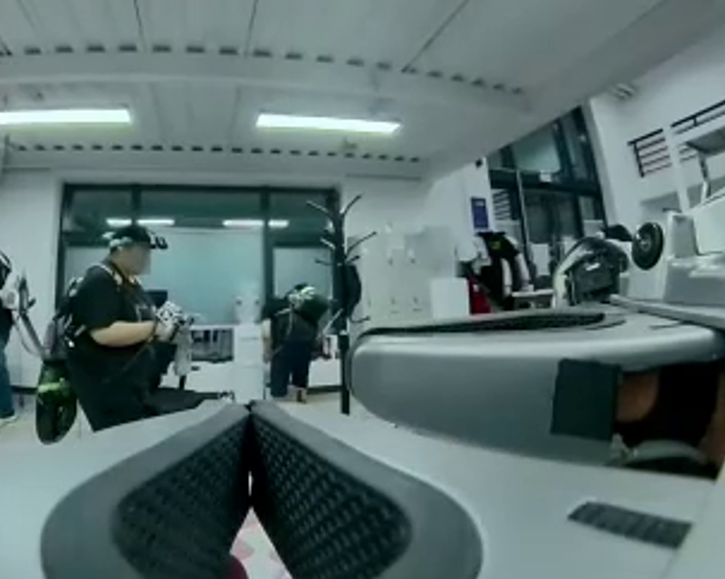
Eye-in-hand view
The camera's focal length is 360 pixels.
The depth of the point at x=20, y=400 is two hundred sixty-nine centimetres.
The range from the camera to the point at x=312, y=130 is three hundred fifty-eight centimetres.
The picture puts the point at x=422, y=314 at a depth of four hundred thirty-eight centimetres.
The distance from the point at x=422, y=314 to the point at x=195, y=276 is two hundred sixty-nine centimetres.
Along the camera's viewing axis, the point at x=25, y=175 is two hundred eighty-nine centimetres out.
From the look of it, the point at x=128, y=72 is one hundred seventy-eight centimetres from the camera.
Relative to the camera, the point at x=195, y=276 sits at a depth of three hundred ninety-two centimetres.
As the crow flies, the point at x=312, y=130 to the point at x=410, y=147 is one hundred thirty-nine centimetres.
